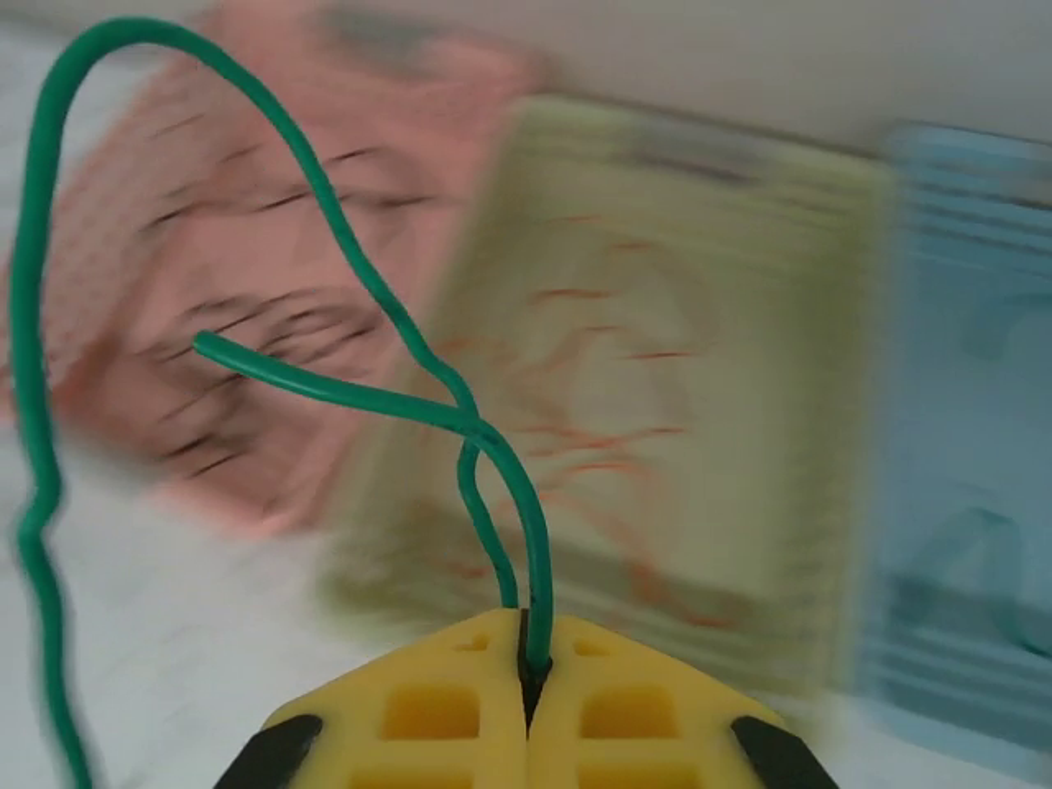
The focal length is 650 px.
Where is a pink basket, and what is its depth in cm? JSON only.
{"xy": [191, 229], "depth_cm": 42.5}
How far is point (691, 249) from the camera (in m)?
0.404
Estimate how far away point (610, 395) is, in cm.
37.4
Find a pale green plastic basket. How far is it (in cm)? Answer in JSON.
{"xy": [655, 291], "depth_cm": 39.8}
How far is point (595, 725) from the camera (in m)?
0.071
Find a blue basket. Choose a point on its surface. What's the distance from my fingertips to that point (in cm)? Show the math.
Where the fingertips would meet: pixel (528, 646), depth: about 9.3 cm
Blue basket: pixel (959, 600), depth: about 32.6 cm
Forward = object depth - fingertip depth = 32.6 - 9.3 = 23.3 cm
Right of the fingertips: about 21.9 cm
Down from the fingertips: about 6.7 cm
Total distance = sqrt(forward^2 + right^2 + down^2) = sqrt(23.3^2 + 21.9^2 + 6.7^2) = 32.7 cm
